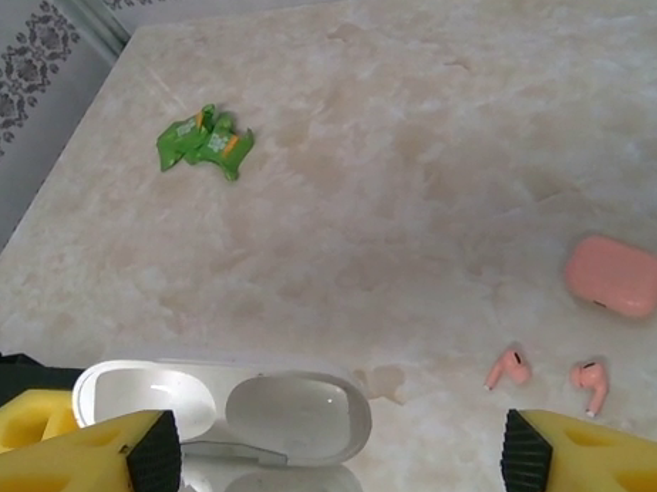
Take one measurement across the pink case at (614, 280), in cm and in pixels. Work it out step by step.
Real size ≈ 4.3 cm
Edges: (605, 306), (628, 246)
Size in pixels = √((628 - 605)² + (306 - 246)²) = 64 px
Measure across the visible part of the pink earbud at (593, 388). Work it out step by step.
Real size ≈ 2.7 cm
Edges: (582, 363), (602, 405)
Size in pixels = √((602 - 582)² + (405 - 363)²) = 47 px
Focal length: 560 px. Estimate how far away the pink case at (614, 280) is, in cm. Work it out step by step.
Depth = focal length · real size / size in pixels = 560 · 4.3 / 64 = 37.6 cm
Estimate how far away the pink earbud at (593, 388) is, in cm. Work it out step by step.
Depth = focal length · real size / size in pixels = 560 · 2.7 / 47 = 32.2 cm
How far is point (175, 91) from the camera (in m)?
0.70
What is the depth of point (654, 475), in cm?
7.0
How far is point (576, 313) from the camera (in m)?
0.38
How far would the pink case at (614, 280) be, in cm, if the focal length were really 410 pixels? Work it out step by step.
Depth = focal length · real size / size in pixels = 410 · 4.3 / 64 = 27.5 cm
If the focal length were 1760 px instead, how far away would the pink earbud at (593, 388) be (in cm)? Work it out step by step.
Depth = focal length · real size / size in pixels = 1760 · 2.7 / 47 = 101.1 cm
